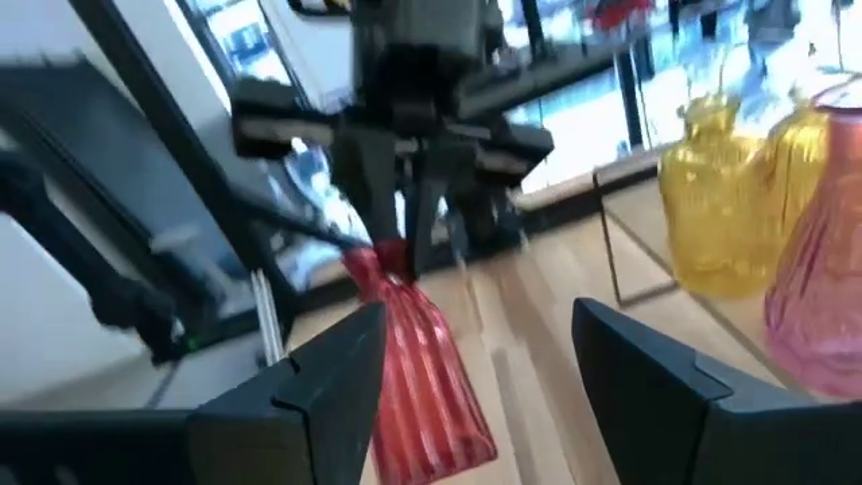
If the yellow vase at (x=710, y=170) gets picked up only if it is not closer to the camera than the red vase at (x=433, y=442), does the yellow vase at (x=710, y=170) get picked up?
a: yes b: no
a
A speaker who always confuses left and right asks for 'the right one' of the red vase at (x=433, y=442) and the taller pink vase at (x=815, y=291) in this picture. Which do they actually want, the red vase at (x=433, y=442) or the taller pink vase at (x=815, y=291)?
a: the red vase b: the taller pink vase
a
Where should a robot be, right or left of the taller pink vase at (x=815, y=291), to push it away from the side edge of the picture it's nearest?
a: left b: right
b
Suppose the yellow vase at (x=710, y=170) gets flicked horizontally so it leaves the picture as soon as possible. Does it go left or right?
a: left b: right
b
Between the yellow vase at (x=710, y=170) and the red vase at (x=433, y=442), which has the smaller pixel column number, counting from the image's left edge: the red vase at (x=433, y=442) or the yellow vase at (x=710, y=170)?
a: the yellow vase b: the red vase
b
